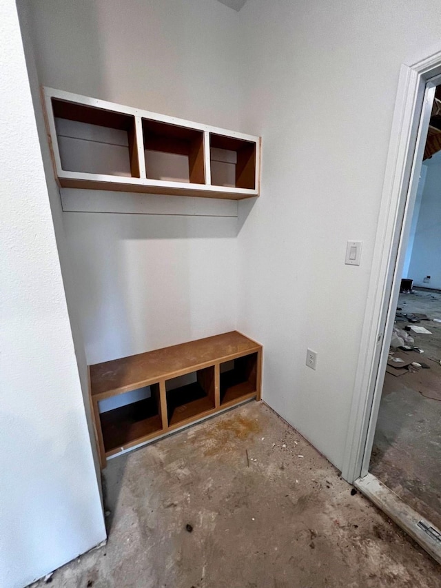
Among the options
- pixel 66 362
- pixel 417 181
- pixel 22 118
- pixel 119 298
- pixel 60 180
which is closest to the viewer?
pixel 22 118

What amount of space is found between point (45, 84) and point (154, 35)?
29.1 inches

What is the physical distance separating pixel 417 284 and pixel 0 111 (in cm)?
811

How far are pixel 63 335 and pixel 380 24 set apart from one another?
1730 millimetres

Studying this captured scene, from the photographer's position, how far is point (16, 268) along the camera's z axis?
0.78 m

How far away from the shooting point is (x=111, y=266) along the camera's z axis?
168cm

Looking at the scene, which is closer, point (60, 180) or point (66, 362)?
point (66, 362)

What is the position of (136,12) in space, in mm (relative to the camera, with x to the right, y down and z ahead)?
(-493, -1641, 1483)

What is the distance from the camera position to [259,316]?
201cm

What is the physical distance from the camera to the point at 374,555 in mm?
1103

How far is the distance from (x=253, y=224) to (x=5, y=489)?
6.18ft

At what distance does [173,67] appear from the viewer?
1650 mm

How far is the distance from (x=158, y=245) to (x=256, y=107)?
1163 millimetres

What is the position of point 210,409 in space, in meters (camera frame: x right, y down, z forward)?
(-0.07, 0.86, 1.89)

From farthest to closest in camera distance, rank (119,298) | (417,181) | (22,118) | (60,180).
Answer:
(119,298), (60,180), (417,181), (22,118)

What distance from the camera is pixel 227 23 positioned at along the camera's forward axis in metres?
1.76

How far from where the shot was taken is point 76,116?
1366 mm

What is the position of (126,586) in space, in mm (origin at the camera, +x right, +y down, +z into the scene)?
(-371, 1156, 1003)

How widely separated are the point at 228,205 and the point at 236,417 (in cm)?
165

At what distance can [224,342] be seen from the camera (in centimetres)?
207

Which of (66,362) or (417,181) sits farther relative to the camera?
(417,181)

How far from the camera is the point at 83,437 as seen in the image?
996 mm
